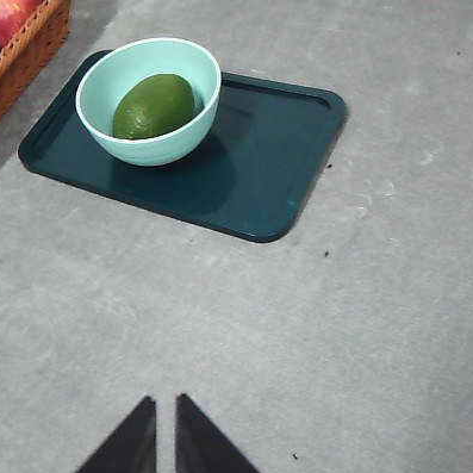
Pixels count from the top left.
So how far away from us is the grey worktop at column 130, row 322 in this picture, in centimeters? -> approx. 40.1 centimeters
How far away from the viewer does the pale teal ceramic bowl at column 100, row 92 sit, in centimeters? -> approx. 45.9 centimeters
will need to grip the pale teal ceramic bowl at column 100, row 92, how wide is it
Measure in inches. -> approx. 4.5 inches
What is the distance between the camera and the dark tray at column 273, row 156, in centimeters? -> approx. 45.3 centimeters
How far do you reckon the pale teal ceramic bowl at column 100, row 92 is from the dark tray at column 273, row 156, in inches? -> approx. 6.2 inches
